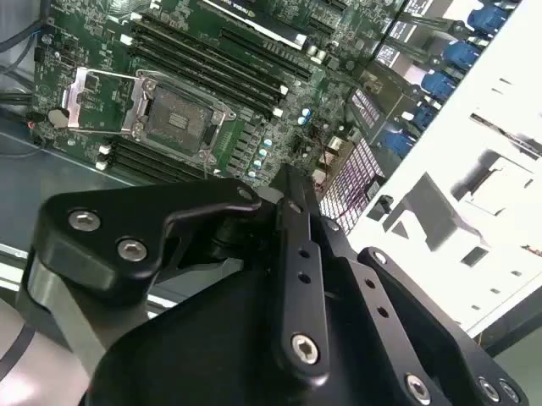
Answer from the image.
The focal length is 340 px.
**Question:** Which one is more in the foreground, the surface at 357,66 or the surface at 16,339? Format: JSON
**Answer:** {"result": "surface at 357,66"}

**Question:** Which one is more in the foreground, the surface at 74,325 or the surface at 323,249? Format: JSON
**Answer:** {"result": "surface at 74,325"}

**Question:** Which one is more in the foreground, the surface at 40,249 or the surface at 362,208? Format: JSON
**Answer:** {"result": "surface at 40,249"}

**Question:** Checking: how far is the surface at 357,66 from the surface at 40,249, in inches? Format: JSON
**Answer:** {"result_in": 12}

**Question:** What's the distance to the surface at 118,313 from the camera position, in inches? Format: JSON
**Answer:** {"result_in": 3}

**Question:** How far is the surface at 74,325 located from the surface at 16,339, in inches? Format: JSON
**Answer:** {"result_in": 17}

